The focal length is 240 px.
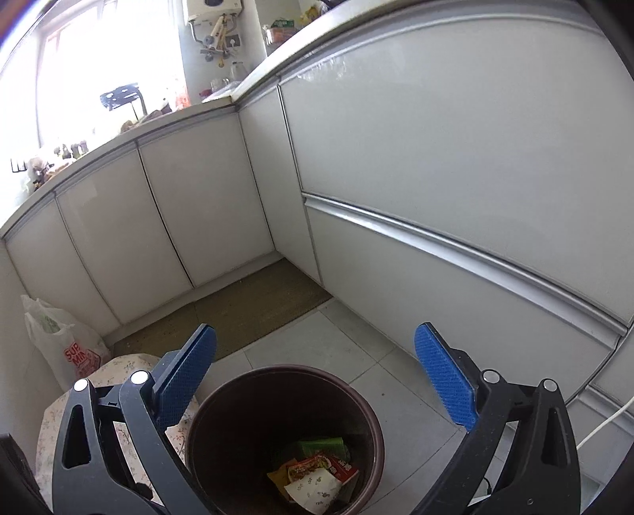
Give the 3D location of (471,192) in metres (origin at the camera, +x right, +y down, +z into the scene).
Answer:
(0.189, -0.081, 0.248)

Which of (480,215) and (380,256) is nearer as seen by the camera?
(480,215)

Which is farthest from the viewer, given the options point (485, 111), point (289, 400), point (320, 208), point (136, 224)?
point (136, 224)

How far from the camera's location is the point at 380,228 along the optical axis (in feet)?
1.420

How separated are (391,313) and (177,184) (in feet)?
2.720

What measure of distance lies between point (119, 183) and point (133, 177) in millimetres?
62

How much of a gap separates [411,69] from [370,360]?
66.0cm

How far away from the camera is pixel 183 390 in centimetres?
7.1

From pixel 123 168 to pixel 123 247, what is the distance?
0.297 metres

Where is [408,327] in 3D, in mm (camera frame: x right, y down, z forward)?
(195, 146, 481)

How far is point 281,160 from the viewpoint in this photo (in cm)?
65.2

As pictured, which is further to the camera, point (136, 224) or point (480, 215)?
point (136, 224)

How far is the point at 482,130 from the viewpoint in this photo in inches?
7.77

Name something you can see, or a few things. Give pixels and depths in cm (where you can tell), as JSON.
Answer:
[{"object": "green mat", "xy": [238, 305], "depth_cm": 93.6}, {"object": "white plastic bag", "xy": [63, 349]}]

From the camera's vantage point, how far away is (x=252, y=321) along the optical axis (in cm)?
84.6

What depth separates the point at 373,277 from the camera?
0.526 m

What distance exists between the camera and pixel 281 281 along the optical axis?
3.353 ft

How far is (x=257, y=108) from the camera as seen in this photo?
2.088 feet
